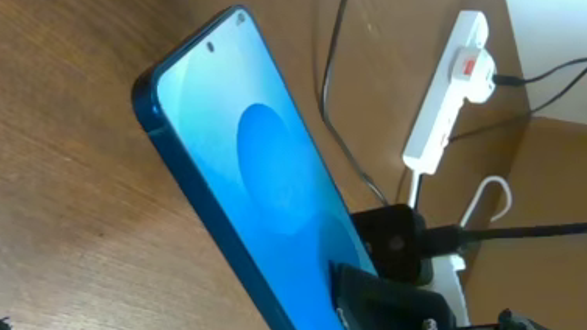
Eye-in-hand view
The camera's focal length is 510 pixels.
The spot at x=477, y=129: less than 50 inches from camera?
[A] Yes
[B] No
[A]
what depth is the spot at x=240, y=319 at
[A] 30.7 inches
[B] 17.3 inches
[B]
camera to the spot at x=105, y=215 distance pls
[A] 12.0 inches
[B] 26.2 inches
[A]
Is the spot at x=91, y=252 nearer to the camera than the spot at x=319, y=308, or the other way round?
[A] the spot at x=91, y=252
[B] the spot at x=319, y=308
[B]
Estimate the real-world distance between the spot at x=172, y=229 and the spot at x=240, y=319.
[A] 1.2 inches
[B] 2.5 inches
[C] 5.2 inches
[D] 10.8 inches
[C]
How far is the spot at x=105, y=215 away from the spot at x=201, y=200?
[A] 5.1 inches
[B] 7.6 inches
[B]
Calculate the distance from the spot at x=91, y=252 to the spot at x=477, y=129.
[A] 55.0 inches
[B] 25.8 inches
[B]
I need to know which of the spot at x=201, y=200 and the spot at x=172, y=229 is farther from the camera.
[A] the spot at x=172, y=229
[B] the spot at x=201, y=200
[A]
